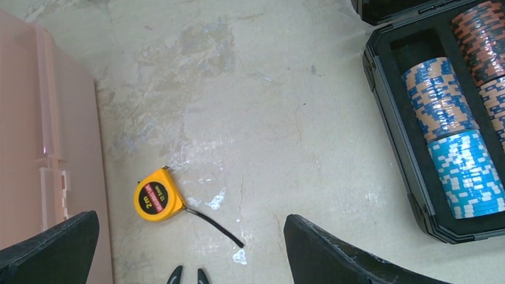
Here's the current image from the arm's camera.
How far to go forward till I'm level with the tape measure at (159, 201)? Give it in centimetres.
14.7
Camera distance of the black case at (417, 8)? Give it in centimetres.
30.5
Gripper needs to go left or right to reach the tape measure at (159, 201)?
left
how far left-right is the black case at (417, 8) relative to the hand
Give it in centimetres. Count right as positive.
+20.9
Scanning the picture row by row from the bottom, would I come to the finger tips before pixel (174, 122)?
yes
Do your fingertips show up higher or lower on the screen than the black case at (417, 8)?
lower
